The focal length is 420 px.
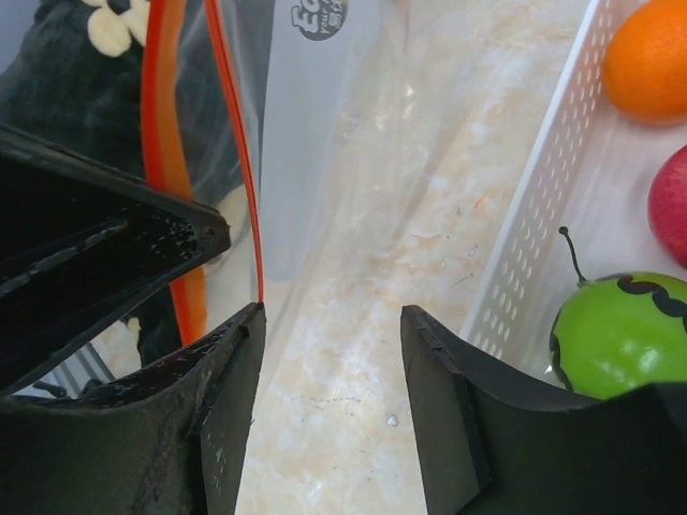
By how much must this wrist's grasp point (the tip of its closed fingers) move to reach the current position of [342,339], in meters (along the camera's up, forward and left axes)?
(-0.048, 0.218, -0.003)

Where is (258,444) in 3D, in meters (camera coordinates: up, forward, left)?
(-0.164, 0.374, 0.076)

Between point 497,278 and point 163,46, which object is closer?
point 163,46

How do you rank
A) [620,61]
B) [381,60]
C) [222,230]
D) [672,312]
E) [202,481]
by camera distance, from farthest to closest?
[381,60]
[620,61]
[672,312]
[222,230]
[202,481]

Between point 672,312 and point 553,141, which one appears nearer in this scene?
point 672,312

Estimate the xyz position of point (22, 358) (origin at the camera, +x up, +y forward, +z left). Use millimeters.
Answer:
(-24, 103, 80)

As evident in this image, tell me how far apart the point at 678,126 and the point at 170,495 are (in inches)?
14.29

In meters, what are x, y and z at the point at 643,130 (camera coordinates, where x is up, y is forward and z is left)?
(0.093, 0.297, -0.214)

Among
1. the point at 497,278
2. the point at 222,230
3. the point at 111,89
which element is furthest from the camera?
the point at 111,89

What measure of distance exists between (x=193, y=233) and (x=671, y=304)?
0.206 m

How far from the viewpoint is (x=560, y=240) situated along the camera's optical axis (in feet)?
0.981

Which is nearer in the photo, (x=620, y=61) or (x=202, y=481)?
(x=202, y=481)

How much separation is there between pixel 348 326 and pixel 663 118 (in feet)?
0.884

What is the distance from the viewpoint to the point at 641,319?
0.191 metres

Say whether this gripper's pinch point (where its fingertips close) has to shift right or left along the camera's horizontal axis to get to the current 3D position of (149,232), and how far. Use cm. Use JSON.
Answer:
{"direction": "left", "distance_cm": 5.3}

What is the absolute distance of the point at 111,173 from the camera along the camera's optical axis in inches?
4.43

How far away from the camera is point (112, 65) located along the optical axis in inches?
15.73

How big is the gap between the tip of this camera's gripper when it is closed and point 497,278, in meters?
0.129

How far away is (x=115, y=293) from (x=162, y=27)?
2.86 inches

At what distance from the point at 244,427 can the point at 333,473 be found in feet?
0.779

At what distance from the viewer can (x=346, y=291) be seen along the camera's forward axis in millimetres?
384

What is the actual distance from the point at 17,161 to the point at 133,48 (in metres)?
0.380

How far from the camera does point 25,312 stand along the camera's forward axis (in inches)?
4.10

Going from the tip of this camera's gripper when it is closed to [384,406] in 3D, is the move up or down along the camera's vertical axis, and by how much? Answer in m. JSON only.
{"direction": "down", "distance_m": 0.093}

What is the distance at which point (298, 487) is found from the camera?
33.9 cm

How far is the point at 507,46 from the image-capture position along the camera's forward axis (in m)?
0.388

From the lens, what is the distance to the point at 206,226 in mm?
136
